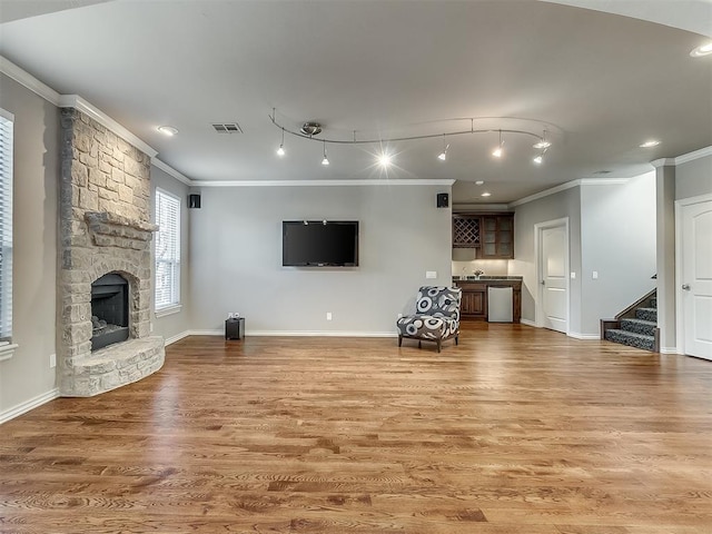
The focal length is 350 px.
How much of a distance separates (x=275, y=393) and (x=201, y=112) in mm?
2778

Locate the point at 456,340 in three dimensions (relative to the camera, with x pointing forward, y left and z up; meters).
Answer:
(5.41, -1.57, -1.15)

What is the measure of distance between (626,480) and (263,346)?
14.2ft

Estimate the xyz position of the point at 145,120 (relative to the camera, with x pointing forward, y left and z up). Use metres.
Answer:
(3.56, 2.17, 1.50)

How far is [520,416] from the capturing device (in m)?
2.74

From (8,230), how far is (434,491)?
352 cm

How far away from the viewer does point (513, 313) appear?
25.1 ft

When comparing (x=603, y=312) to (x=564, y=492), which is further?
(x=603, y=312)

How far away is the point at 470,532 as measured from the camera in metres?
1.53

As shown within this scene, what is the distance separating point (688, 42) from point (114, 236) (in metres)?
5.09

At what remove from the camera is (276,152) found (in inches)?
176

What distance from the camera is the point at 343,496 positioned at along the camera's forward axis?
5.81ft

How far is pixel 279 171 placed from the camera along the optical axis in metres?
5.38

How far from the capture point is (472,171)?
5.34 m

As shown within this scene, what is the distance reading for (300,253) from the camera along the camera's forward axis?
5840 mm

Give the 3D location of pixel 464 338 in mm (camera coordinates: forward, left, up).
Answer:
(5852, -1831, -1211)

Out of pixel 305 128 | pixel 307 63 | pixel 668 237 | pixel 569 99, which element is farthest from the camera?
pixel 668 237

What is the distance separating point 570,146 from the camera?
427 centimetres

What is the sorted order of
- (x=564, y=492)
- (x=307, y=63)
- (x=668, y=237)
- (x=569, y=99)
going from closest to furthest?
(x=564, y=492)
(x=307, y=63)
(x=569, y=99)
(x=668, y=237)

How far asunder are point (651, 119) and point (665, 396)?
270 cm

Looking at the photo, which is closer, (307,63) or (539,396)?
(307,63)

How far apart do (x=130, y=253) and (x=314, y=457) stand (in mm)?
3315

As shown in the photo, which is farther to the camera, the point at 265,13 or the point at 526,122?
the point at 526,122
